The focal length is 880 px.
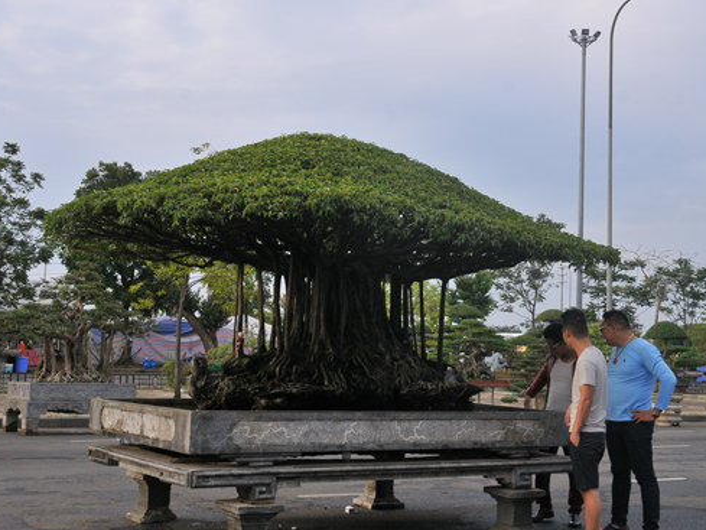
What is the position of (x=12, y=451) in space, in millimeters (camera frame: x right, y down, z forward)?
(-5450, 2979, 13990)

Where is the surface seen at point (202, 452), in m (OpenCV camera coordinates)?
(-1.01, 1.27, 5.90)

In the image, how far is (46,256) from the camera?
43448 millimetres

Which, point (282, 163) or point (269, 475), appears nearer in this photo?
point (269, 475)

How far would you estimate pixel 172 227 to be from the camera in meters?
7.29

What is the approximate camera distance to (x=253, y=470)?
19.6ft

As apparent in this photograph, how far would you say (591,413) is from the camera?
6.77m

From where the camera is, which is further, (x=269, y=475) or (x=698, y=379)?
(x=698, y=379)

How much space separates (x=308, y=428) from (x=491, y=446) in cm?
161

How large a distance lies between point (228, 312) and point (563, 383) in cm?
3278

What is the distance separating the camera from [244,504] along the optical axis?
5.93 meters

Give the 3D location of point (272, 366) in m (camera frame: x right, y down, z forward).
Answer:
(-0.73, 0.92, 7.94)

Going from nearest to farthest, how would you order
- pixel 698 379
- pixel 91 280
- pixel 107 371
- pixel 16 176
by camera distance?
pixel 91 280
pixel 107 371
pixel 16 176
pixel 698 379

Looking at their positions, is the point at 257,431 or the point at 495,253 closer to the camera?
the point at 257,431

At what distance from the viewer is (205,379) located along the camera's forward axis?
773cm

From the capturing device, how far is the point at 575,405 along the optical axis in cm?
674

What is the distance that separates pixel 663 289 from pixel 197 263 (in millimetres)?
60632

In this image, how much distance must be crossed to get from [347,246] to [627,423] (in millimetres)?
2756

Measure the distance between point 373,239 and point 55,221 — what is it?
2694mm

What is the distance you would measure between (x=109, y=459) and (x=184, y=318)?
141ft

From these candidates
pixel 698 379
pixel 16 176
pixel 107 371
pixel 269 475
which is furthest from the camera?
pixel 698 379

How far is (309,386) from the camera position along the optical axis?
720 centimetres

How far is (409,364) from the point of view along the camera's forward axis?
8.10 m
